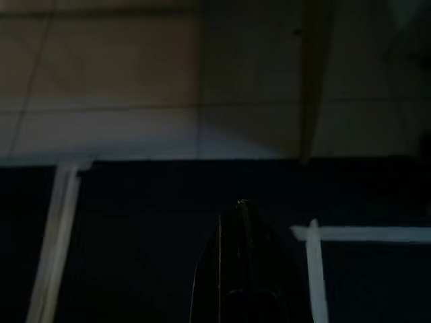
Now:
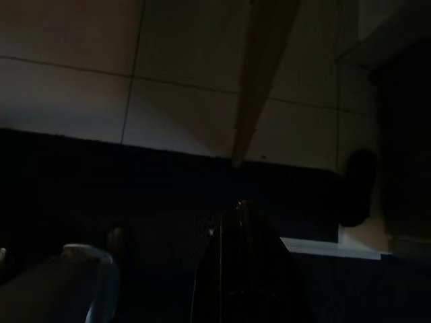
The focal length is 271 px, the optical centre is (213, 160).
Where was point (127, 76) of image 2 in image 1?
[195, 105]
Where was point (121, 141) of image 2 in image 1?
[197, 157]
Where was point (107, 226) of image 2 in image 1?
[196, 230]
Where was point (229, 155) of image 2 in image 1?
[296, 155]
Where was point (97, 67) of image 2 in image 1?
[171, 103]
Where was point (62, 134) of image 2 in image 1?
[150, 159]
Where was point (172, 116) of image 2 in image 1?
[238, 131]
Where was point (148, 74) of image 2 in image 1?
[212, 101]
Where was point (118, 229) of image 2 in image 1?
[206, 232]
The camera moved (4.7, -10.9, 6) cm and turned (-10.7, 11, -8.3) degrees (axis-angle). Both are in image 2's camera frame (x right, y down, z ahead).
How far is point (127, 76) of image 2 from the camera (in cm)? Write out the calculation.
Match in image 1: (195, 105)
Lens distortion: small
Corrected for the turn = (195, 105) rotated by (10.7, -11, 8.3) degrees = (152, 41)
Parallax in y = 41 - 76 = -35 px
Pixels from centre = 41 - 160 = -119 px
Depth = (focal length * move down - pixels from centre * move ahead) / parallax = (271 * (-10.9) - (-119) * 6) / (-35) = (-2953.9 - (-714)) / (-35) = -2239.9 / (-35) = 64.0 cm
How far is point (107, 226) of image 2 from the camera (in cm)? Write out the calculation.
Match in image 1: (196, 230)
Lens distortion: small
Corrected for the turn = (196, 230) rotated by (10.7, -11, 8.3) degrees = (137, 172)
Parallax in y = 172 - 226 = -54 px
Pixels from centre = 172 - 160 = 12 px
Depth = (focal length * move down - pixels from centre * move ahead) / parallax = (271 * (-10.9) - 12 * 6) / (-54) = (-2953.9 - 72) / (-54) = -3025.9 / (-54) = 56.0 cm
